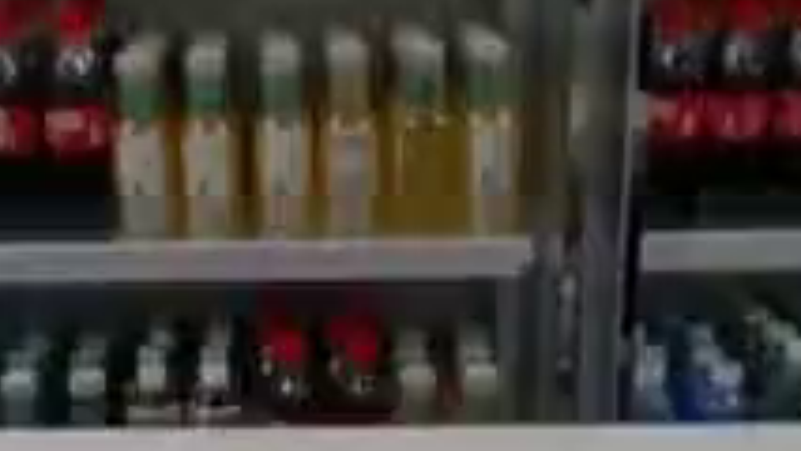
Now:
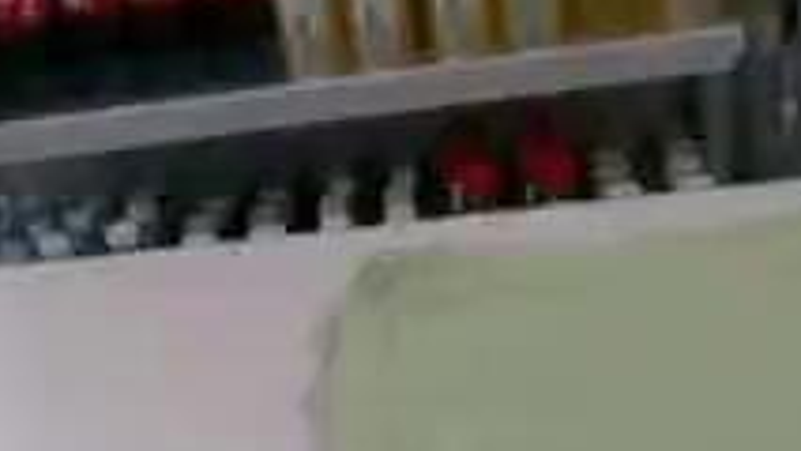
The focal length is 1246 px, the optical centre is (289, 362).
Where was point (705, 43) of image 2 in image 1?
[499, 250]
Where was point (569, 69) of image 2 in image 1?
[378, 260]
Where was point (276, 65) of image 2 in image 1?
[110, 223]
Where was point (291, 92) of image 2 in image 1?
[121, 250]
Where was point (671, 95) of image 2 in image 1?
[467, 290]
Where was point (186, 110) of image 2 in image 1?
[20, 256]
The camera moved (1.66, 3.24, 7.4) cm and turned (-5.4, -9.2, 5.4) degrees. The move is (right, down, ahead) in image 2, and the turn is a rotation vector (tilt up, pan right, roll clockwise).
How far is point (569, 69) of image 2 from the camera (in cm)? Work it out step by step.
Same point in image 1: (378, 260)
Lens distortion: small
Corrected for the turn = (378, 260) rotated by (5.4, 9.2, -5.4) degrees = (569, 119)
Disparity in y = 119 − 69 = 50 px
Pixels from centre = 119 − 362 = -243 px
Depth = (focal length × move down − pixels from centre × move ahead) ÷ disparity = (1246 × 3.24 − (-243) × 7.4) ÷ 50 = (4037.04 − (-1798.2)) ÷ 50 = 5835.24 ÷ 50 = 116.7 cm
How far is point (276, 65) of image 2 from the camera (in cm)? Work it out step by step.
Same point in image 1: (110, 223)
Lens distortion: small
Corrected for the turn = (110, 223) rotated by (5.4, 9.2, -5.4) degrees = (292, 113)
Disparity in y = 113 − 65 = 48 px
Pixels from centre = 113 − 362 = -249 px
Depth = (focal length × move down − pixels from centre × move ahead) ÷ disparity = (1246 × 3.24 − (-249) × 7.4) ÷ 48 = (4037.04 − (-1842.6)) ÷ 48 = 5879.64 ÷ 48 = 122.5 cm
